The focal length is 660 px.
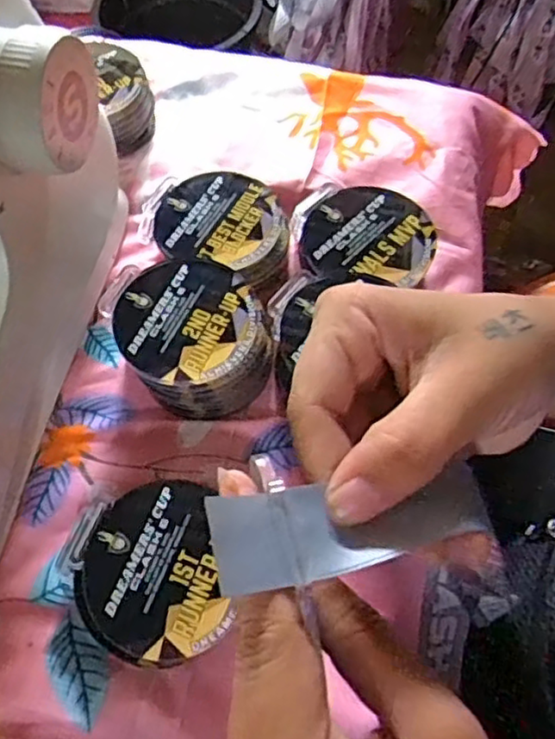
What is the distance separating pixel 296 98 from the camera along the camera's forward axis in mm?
476

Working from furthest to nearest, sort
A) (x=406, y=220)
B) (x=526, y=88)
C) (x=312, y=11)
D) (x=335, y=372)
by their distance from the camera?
(x=526, y=88)
(x=312, y=11)
(x=406, y=220)
(x=335, y=372)

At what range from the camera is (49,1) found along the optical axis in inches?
57.51

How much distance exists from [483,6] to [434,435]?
943 mm

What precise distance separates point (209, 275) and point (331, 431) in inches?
6.97

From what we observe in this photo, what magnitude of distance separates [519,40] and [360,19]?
0.233 m

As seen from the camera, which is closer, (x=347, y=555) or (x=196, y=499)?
(x=347, y=555)

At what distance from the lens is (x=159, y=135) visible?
464 millimetres

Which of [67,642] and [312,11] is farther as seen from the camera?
[312,11]

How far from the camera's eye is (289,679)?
0.167 meters

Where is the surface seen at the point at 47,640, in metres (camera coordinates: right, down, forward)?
(-0.105, 0.123, 0.309)

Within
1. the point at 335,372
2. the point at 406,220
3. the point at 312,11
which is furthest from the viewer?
the point at 312,11

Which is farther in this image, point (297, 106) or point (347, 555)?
point (297, 106)

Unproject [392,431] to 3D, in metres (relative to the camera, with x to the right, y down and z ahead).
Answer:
(0.033, 0.017, 0.193)

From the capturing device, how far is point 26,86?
10.56 inches

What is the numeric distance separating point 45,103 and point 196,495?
0.621 feet

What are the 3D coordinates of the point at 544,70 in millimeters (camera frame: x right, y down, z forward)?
(406, -456, 994)

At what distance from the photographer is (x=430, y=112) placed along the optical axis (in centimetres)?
46.3

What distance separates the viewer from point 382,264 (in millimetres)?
371

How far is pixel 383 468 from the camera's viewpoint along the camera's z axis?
7.52 inches

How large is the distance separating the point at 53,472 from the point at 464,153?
33.3cm

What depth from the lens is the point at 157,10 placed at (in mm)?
1254

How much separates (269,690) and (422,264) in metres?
0.260
